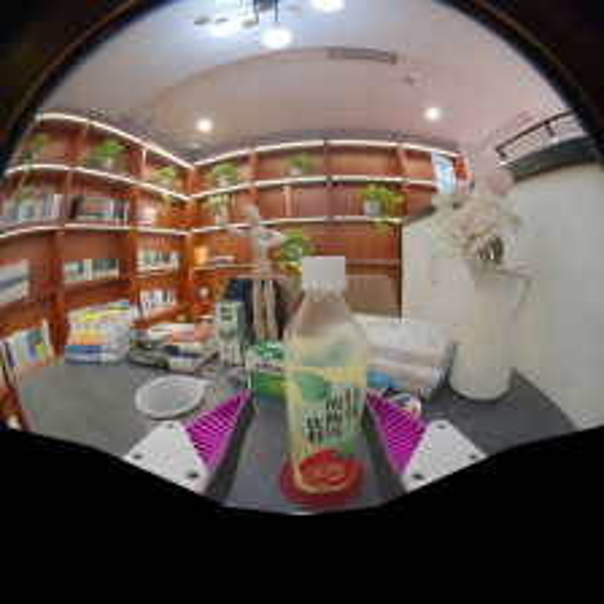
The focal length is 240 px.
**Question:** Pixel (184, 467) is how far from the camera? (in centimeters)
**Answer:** 5.9 cm

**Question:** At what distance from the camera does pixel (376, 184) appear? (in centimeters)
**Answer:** 220.3 cm

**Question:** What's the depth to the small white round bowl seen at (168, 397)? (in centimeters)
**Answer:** 21.5 cm

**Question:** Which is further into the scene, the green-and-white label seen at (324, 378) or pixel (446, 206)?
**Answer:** pixel (446, 206)

